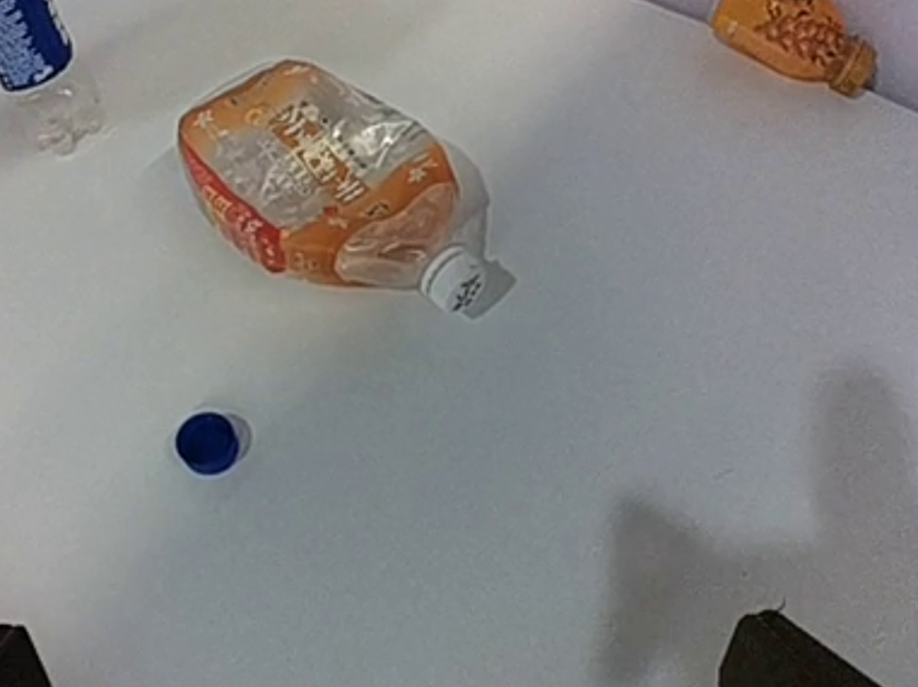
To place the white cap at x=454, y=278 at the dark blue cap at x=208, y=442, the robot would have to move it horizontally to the left in the image.
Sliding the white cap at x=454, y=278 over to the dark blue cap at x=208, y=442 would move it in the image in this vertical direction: down.
